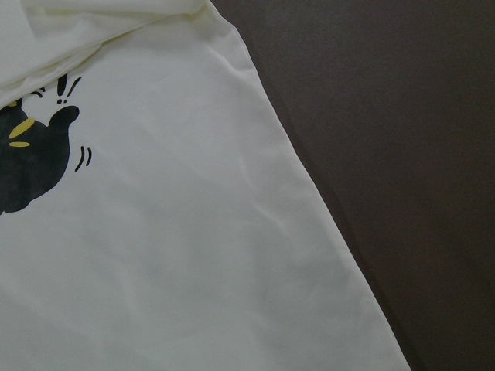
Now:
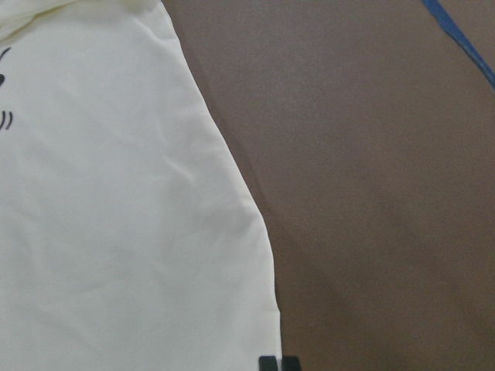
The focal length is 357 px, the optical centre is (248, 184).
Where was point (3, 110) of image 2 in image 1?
[81, 146]
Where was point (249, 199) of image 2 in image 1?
[346, 251]
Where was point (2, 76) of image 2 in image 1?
[77, 109]
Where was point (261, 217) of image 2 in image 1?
[361, 272]
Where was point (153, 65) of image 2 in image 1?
[231, 98]
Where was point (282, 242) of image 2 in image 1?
[384, 298]
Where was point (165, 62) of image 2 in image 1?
[244, 96]
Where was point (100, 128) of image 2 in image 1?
[182, 168]
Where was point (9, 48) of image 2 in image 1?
[79, 78]
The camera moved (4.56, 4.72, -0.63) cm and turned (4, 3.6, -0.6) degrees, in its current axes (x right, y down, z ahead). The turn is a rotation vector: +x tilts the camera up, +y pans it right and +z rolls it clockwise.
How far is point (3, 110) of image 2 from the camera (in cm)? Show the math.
In image 1: (81, 146)
Lens distortion: small
Without the rotation = (81, 146) rotated by (-4, -3.6, 0.6) degrees = (54, 168)
Shift in y = 168 - 110 = 58 px
Pixels from centre = 168 - 184 = -16 px
Depth = (focal length × move down - pixels from centre × move ahead) / shift = (357 × 4.72 - (-16) × (-0.63)) / 58 = (1685.04 - 10.08) / 58 = 1674.96 / 58 = 28.9 cm
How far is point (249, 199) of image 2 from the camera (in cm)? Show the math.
In image 1: (346, 251)
Lens distortion: small
Without the rotation = (346, 251) rotated by (-4, -3.6, 0.6) degrees = (323, 277)
Shift in y = 277 - 199 = 78 px
Pixels from centre = 277 - 184 = 93 px
Depth = (focal length × move down - pixels from centre × move ahead) / shift = (357 × 4.72 - 93 × (-0.63)) / 78 = (1685.04 - (-58.59)) / 78 = 1743.63 / 78 = 22.4 cm
